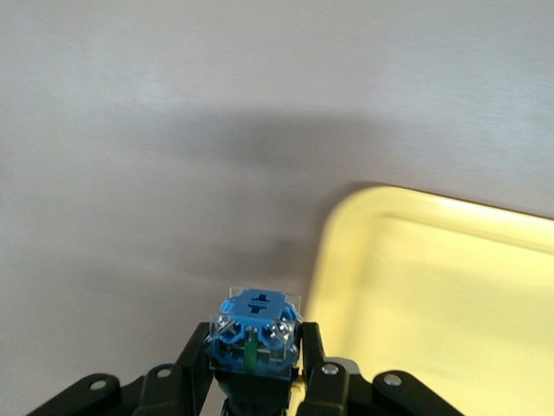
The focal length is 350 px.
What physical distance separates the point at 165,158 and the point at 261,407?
0.193 m

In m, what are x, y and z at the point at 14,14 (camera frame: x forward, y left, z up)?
(0.281, 0.208, 0.153)

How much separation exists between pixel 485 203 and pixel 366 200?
0.075m

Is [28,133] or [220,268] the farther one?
[28,133]

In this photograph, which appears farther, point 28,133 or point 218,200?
point 28,133

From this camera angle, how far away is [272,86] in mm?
234

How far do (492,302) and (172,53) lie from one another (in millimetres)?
273

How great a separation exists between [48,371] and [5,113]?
0.257 metres

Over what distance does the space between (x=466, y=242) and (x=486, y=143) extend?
61mm

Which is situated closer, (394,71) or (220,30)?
(394,71)

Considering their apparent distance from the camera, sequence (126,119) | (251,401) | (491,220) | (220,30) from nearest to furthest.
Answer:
(251,401), (491,220), (220,30), (126,119)

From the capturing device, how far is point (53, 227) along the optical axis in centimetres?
31.5

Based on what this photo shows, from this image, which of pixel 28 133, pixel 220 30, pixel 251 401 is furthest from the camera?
pixel 28 133

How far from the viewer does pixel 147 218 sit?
0.285m

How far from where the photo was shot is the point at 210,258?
0.276 meters

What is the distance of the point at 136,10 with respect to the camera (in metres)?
0.251

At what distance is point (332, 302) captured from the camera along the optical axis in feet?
0.772

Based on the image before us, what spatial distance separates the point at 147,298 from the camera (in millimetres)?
302

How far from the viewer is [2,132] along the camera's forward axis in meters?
0.309

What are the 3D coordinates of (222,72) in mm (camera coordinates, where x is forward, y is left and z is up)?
(242, 37, 93)

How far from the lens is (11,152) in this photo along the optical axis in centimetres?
31.1

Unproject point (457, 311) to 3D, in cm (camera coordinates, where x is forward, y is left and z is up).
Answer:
(22.8, -11.9, -6.8)

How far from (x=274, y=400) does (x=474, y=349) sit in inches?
6.57
